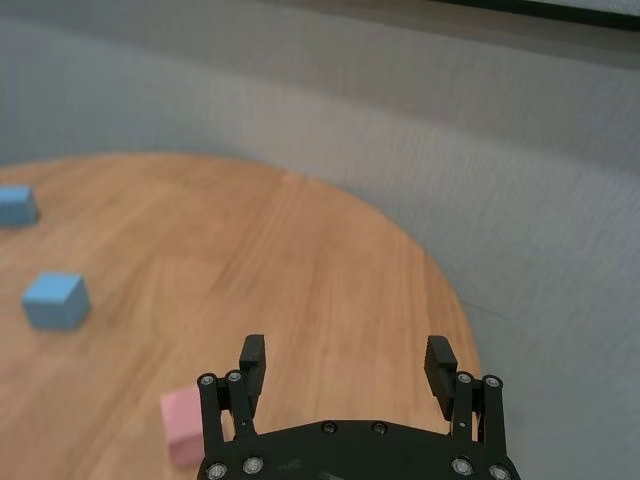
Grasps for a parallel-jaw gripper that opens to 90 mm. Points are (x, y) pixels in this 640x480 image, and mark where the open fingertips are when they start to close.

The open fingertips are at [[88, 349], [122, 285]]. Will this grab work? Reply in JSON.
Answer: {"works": false, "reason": "misses"}

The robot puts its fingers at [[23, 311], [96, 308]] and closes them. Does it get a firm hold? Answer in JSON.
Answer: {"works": true}

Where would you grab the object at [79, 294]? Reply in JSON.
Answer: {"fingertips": [[16, 305], [102, 315]]}

